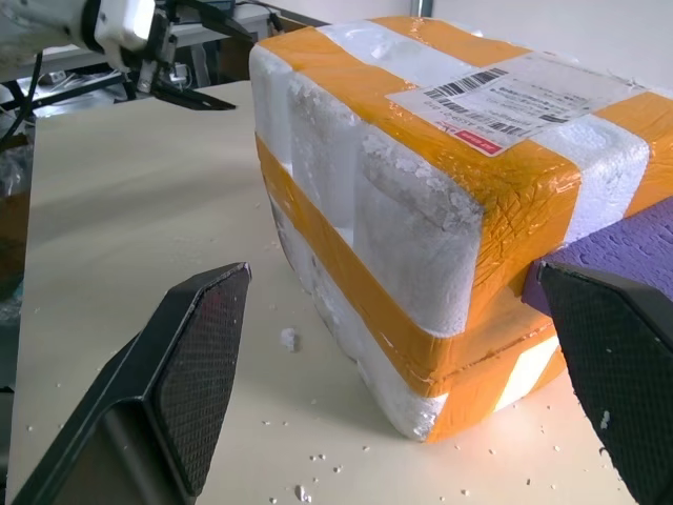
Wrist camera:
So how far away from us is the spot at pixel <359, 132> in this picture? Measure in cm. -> 17.0
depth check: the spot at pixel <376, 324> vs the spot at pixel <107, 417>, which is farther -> spot at pixel <376, 324>
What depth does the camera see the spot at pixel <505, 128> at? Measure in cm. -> 15.1
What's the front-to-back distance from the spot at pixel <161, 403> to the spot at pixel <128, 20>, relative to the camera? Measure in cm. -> 25.0
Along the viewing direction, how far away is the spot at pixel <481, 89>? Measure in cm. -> 18.5
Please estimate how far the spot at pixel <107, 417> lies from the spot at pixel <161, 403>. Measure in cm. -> 0.7
